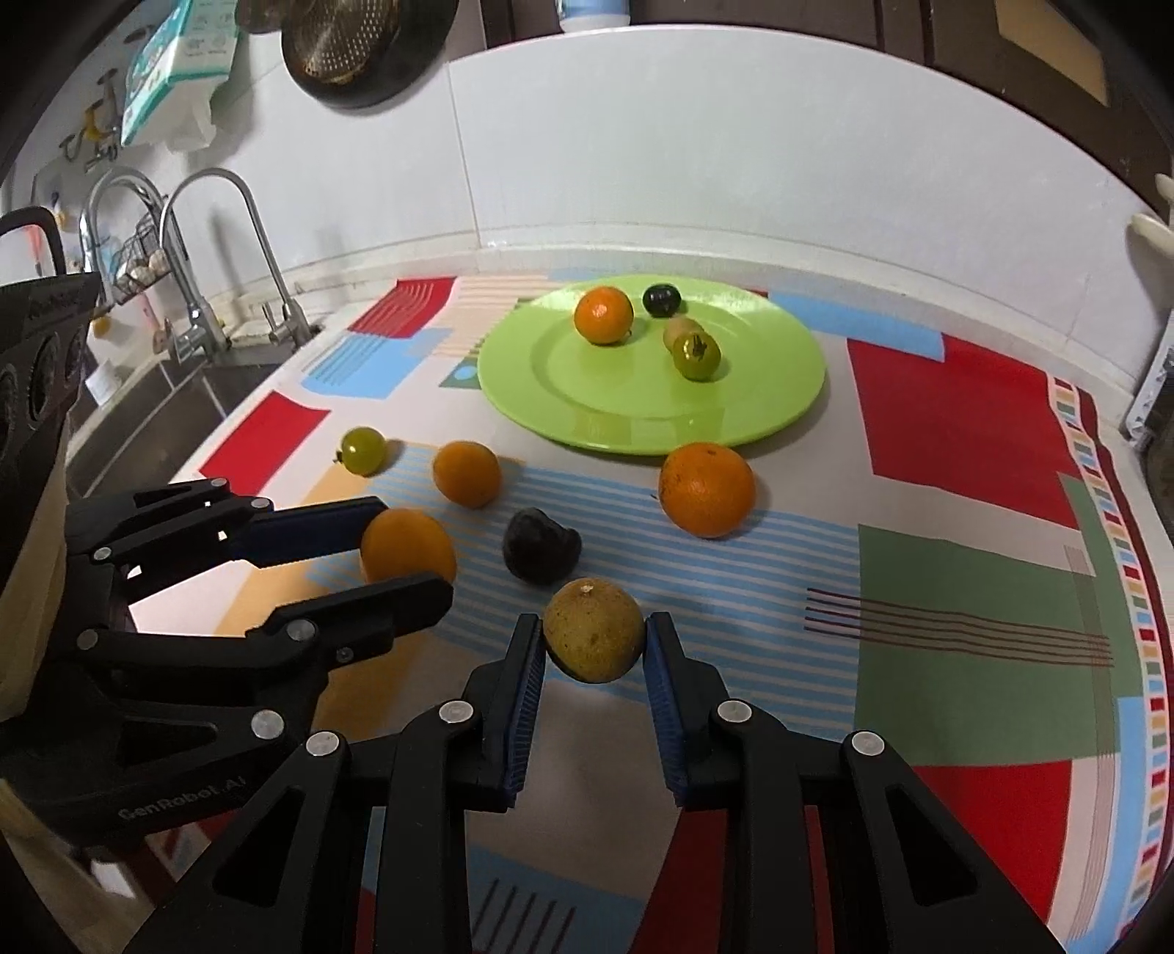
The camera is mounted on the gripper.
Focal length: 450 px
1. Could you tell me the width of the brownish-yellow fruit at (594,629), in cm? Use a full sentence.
The true width of the brownish-yellow fruit at (594,629) is 2.6 cm.
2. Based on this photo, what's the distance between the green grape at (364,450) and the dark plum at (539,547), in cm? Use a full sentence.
As the crow flies, the green grape at (364,450) to the dark plum at (539,547) is 13.1 cm.
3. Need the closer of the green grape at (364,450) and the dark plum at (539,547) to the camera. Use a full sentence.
Looking at the green grape at (364,450) and the dark plum at (539,547), the camera sits closer to the dark plum.
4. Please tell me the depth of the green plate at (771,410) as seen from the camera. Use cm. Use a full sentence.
The green plate at (771,410) appears at a camera distance of 22.0 cm.
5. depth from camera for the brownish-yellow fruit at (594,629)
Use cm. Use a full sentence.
The estimated depth of the brownish-yellow fruit at (594,629) from the camera is 10.9 cm.
